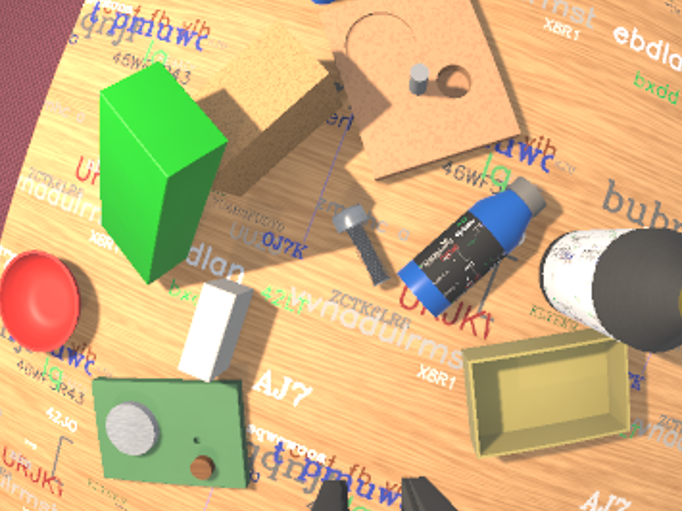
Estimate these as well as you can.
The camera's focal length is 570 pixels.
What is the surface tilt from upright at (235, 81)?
90 deg
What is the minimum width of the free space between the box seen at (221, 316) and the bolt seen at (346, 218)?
8.1 cm
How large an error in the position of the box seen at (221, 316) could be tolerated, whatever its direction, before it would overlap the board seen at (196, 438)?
1.0 cm
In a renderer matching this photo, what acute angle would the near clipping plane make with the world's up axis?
84 deg
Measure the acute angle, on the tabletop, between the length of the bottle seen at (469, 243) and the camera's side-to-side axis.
41 deg
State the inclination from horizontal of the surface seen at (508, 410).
0 deg
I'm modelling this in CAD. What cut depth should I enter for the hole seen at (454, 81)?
1.6 cm
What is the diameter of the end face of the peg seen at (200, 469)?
1.9 cm
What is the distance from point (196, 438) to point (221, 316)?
12.5 cm
